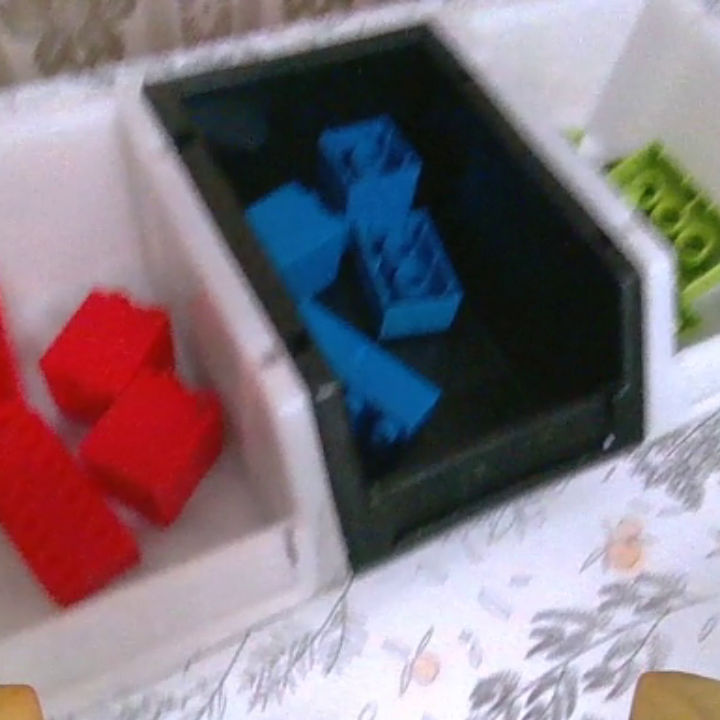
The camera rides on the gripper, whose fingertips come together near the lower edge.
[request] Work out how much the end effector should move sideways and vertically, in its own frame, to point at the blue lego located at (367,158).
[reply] Right 1.6 cm, then up 4.9 cm
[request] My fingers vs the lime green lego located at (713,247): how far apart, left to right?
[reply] Right 15.8 cm
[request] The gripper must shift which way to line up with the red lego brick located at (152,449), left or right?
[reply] Left
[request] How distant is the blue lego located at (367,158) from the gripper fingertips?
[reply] Around 25.9 cm
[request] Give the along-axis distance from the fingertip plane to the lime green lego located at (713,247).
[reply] Around 23.5 cm
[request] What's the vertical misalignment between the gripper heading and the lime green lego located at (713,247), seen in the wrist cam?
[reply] Up 1.7 cm
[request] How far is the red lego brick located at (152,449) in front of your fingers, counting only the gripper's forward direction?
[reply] Around 14.6 cm
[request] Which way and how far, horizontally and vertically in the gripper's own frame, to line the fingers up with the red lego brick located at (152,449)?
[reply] Left 5.8 cm, then down 3.3 cm
